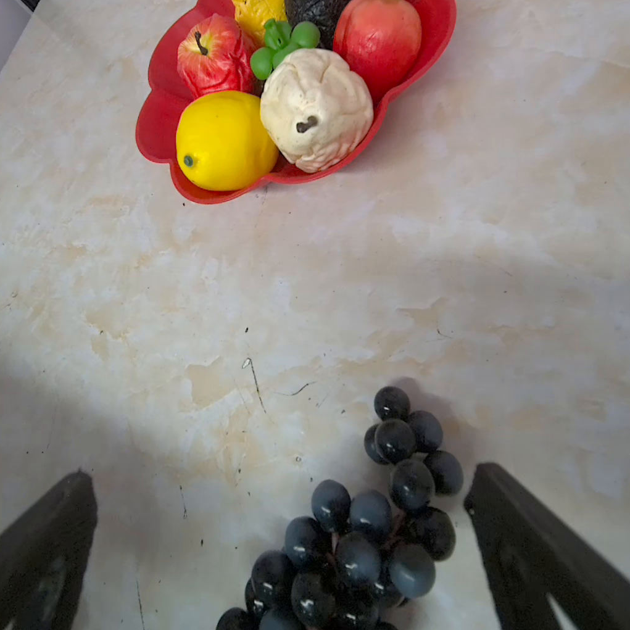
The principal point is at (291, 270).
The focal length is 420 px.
Input: To reach the lemon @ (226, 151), what x, y, z offset in cm should be added to the fingertip position? Axes are the camera's: x forward, y left, z up.
Output: (16.7, 3.6, 11.2)
